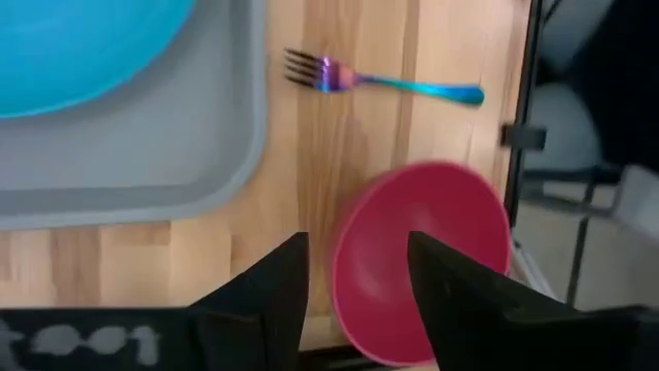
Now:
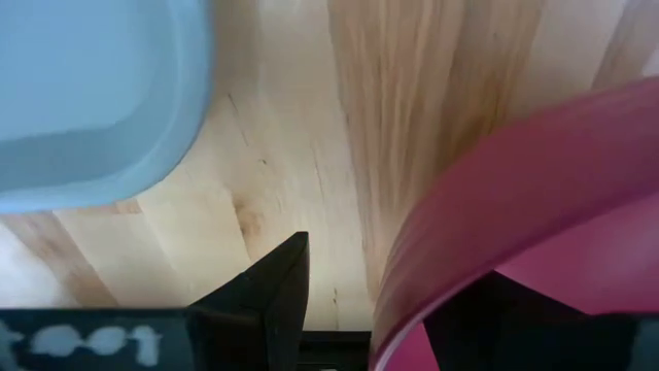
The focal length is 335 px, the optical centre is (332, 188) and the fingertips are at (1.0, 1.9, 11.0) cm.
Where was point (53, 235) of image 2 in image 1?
[86, 261]
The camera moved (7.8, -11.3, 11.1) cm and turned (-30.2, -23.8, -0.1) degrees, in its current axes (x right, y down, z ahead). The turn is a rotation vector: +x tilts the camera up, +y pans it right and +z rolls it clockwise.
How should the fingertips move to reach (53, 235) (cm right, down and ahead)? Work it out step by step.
Match in image 1: (86, 261)
Lens distortion: small
With the camera's turn undone = (86, 261) rotated by (30.2, 23.8, 0.1) degrees = (256, 80)
Disparity in x = 256 − 53 = 203 px
Pixels from centre = 256 − 332 = -76 px
Depth = (focal length × move right − pixels from centre × move ahead) / disparity = (335 × 7.8 − (-76) × 11.1) / 203 = (2613 − (-843.6)) / 203 = 3456.6 / 203 = 17.0 cm
Right of the camera ≈ -14.4 cm
Down from the camera ≈ 2.4 cm
From the fingertips = (right, down, depth) − fingertips = (-14.4, 2.4, 17.0) − (1.0, 1.9, 11.0) = (-15.4, 0.5, 6.0) cm
Is that point where the fingertips would close? no
